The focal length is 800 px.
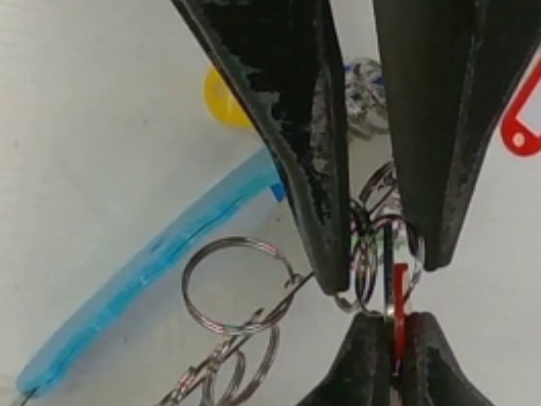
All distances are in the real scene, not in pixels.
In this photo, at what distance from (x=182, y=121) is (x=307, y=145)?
0.17m

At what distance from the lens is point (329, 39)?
0.10 m

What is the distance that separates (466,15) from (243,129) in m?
0.19

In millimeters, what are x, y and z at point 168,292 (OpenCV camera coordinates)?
(-34, 31, 282)

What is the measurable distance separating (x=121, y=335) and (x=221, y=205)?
2.18 inches

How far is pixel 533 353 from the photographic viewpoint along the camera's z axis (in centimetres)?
32.1

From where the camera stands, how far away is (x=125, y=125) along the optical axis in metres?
0.28

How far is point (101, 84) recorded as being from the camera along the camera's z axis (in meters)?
0.28

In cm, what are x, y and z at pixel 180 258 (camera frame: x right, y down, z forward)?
(-3.0, 1.9, 28.3)

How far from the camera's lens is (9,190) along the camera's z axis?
0.883 feet

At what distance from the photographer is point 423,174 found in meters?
0.14

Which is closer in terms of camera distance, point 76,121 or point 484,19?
point 484,19

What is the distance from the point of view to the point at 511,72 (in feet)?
0.36

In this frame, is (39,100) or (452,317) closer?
(39,100)

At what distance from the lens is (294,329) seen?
294 mm

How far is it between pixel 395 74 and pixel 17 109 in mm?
163

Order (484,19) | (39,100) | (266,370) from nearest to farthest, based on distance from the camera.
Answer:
(484,19)
(39,100)
(266,370)
